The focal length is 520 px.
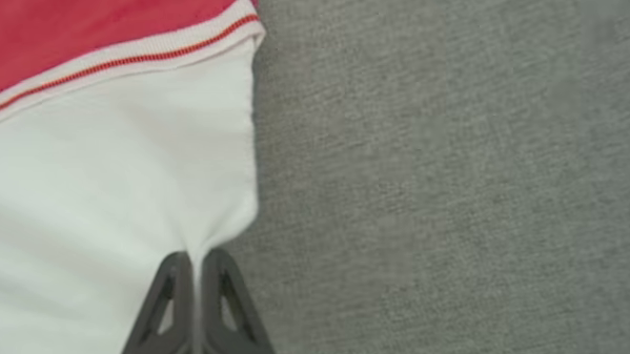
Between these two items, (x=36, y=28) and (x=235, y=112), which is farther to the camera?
(x=36, y=28)

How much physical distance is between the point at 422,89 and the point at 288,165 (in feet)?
0.142

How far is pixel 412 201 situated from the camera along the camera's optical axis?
0.159 metres

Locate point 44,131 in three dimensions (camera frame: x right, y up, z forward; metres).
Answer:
(-0.082, 0.015, 0.147)

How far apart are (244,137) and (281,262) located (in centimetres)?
4.3

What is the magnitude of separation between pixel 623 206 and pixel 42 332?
15.9cm

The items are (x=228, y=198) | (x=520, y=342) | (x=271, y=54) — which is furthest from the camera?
(x=271, y=54)

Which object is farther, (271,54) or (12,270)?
(271,54)

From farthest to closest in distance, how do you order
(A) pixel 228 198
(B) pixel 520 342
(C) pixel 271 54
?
(C) pixel 271 54 → (B) pixel 520 342 → (A) pixel 228 198

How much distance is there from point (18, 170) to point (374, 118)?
108 mm

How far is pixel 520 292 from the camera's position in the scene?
0.153 meters

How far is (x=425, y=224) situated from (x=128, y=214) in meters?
0.083

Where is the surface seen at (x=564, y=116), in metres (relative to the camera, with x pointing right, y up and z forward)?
(0.064, 0.016, 0.160)

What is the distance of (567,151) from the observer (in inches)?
6.23

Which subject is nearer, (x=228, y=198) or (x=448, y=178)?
(x=228, y=198)

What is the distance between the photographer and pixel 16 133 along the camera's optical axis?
14.8 centimetres

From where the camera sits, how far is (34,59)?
161 millimetres

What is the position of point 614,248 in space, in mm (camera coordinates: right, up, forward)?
(75, -19, 153)

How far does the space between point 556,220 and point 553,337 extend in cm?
3.1

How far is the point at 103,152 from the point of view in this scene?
5.53 inches

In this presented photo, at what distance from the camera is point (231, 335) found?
79 millimetres

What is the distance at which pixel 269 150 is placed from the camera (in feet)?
0.545

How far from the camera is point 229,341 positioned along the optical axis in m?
0.077
